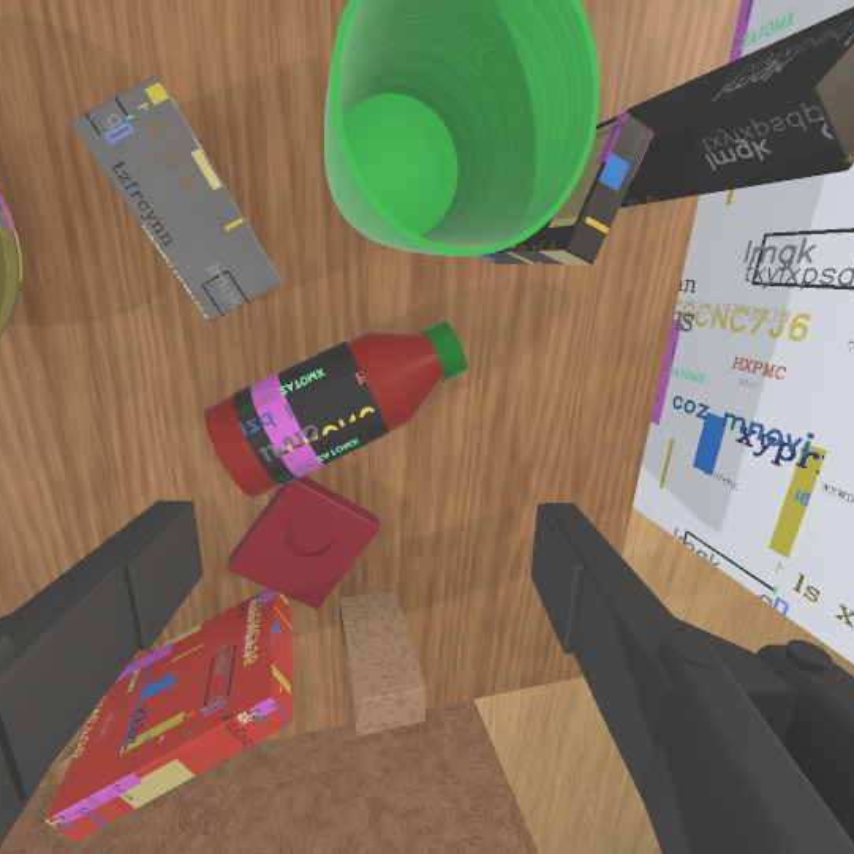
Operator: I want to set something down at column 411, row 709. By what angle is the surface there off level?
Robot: Roughly 0 deg.
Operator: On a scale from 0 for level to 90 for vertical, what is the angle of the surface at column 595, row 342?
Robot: Roughly 0 deg.
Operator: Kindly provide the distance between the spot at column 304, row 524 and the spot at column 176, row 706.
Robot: Roughly 114 mm.
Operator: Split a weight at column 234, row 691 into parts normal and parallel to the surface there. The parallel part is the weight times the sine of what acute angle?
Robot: Roughly 90 deg.
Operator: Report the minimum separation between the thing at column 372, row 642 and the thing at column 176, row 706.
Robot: Roughly 32 mm.
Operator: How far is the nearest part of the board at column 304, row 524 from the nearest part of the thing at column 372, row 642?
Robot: Roughly 15 mm.
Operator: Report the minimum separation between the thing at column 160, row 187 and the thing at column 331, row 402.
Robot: Roughly 35 mm.
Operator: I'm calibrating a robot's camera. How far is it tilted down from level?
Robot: Roughly 65 deg.
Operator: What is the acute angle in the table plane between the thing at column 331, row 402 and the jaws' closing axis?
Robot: Roughly 23 deg.
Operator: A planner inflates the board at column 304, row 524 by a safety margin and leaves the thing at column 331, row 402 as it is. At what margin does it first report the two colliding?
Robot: Roughly 9 mm.
